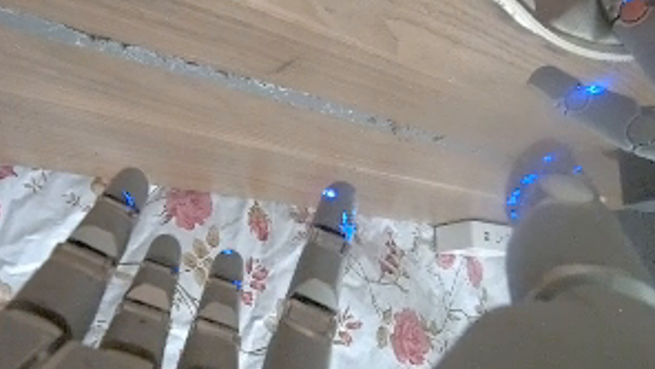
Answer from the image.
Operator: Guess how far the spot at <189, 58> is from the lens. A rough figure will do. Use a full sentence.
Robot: The camera is separated from the spot at <189, 58> by 31 centimeters.
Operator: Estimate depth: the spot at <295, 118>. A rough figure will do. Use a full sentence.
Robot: The distance from the camera to the spot at <295, 118> is 40 centimeters.
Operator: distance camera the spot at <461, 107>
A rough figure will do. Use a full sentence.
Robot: Measured from the camera, the spot at <461, 107> is 41 centimeters away.
